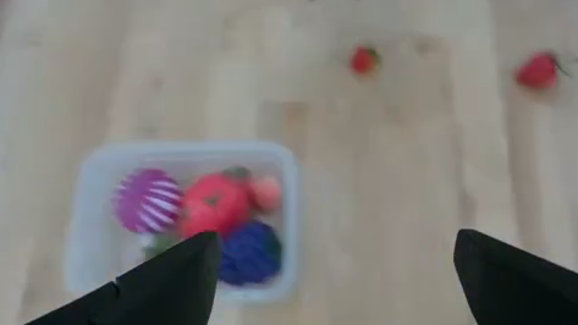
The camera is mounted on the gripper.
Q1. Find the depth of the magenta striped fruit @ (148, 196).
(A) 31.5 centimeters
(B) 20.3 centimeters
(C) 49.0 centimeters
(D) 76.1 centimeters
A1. A

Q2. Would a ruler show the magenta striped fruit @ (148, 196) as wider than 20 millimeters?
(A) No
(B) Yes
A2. B

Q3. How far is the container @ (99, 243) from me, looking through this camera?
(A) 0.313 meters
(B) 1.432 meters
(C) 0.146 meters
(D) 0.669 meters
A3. A

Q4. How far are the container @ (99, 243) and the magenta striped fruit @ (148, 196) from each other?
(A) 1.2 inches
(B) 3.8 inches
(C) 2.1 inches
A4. C

